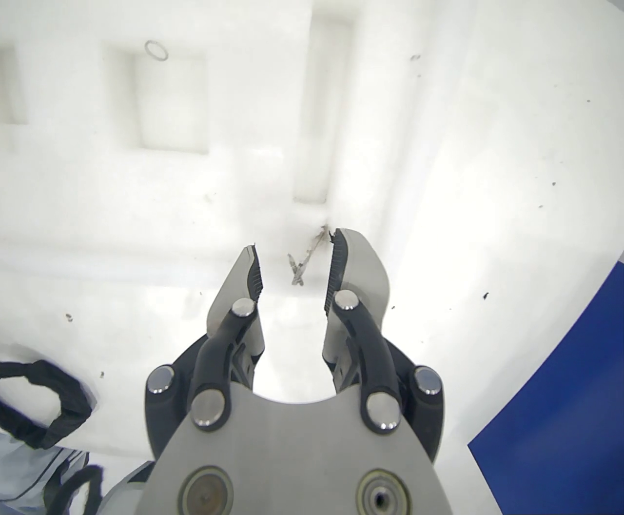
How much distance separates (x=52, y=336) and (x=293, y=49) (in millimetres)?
332

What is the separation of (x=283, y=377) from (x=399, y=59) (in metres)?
0.29

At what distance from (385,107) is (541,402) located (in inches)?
16.89

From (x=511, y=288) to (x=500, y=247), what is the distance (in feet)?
0.18

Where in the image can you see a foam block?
(145, 209)

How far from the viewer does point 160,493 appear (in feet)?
0.14

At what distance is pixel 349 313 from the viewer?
0.08 m

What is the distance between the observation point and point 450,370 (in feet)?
0.87

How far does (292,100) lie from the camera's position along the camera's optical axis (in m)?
0.13

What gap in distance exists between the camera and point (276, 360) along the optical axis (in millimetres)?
246

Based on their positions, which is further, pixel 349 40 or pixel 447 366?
pixel 447 366

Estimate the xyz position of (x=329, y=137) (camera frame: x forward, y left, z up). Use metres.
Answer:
(0.140, -0.015, 0.068)

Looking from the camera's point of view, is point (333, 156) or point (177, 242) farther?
point (177, 242)

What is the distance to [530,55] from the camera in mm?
131

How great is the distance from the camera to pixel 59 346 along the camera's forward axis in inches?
8.89

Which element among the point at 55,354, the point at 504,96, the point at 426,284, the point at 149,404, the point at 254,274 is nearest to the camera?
the point at 149,404

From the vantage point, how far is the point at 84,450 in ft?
1.08

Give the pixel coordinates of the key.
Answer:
(298, 276)

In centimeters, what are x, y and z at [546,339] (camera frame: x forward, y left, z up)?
(25.1, -28.9, -10.6)
